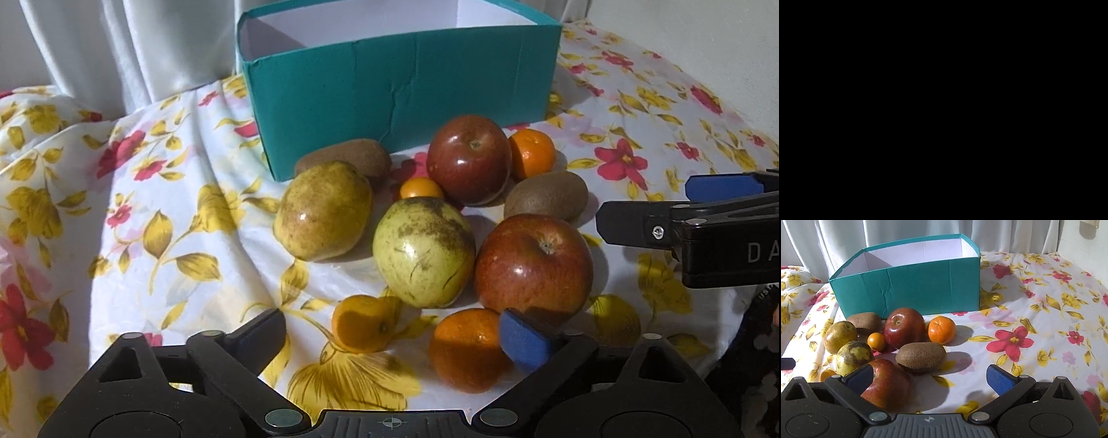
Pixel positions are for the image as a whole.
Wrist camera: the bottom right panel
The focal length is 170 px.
Q: Does the kiwi seen at [921, 356] measure wider than 0.023 m across? Answer in JSON.
A: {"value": true}
Q: Determine the length of the kiwi seen at [921, 356]. (in meters) Answer in JSON.
A: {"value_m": 0.067}
Q: Which is nearest the camera out of the kiwi seen at [921, 356] and the flowered cloth seen at [1042, 318]? Answer in JSON.
A: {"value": "kiwi"}
